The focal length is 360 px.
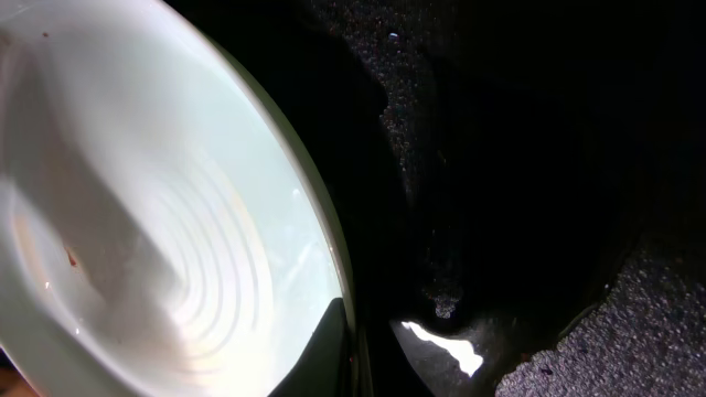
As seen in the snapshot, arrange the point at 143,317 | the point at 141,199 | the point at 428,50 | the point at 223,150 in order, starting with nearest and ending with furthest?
1. the point at 428,50
2. the point at 223,150
3. the point at 141,199
4. the point at 143,317

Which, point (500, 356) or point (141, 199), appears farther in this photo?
point (141, 199)

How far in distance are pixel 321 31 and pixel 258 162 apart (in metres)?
0.037

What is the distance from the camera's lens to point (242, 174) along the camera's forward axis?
0.334 feet

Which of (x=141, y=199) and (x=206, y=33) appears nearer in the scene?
(x=206, y=33)

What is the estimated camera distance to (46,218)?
0.151 m

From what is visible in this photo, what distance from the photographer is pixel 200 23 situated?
3.79 inches

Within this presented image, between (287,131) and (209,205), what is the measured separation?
38 mm

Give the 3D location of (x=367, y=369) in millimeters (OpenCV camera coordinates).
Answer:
(3, 32, 65)

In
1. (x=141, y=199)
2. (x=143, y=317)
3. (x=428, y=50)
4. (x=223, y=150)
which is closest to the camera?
(x=428, y=50)

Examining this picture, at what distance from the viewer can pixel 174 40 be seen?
0.097 meters

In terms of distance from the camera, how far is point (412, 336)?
10.2cm

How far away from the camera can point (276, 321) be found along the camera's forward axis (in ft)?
0.377

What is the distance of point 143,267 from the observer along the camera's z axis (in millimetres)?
135

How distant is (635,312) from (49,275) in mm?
216

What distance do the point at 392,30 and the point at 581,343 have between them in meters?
0.084

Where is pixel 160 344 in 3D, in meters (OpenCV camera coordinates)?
(-0.078, 0.061, 0.146)

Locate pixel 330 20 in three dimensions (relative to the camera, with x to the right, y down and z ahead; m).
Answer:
(-0.005, -0.041, 0.083)

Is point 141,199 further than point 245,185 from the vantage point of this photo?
Yes

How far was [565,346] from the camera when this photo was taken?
3.33 inches

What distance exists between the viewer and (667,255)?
0.071 metres

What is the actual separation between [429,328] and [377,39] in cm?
7.5

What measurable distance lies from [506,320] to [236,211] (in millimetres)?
80
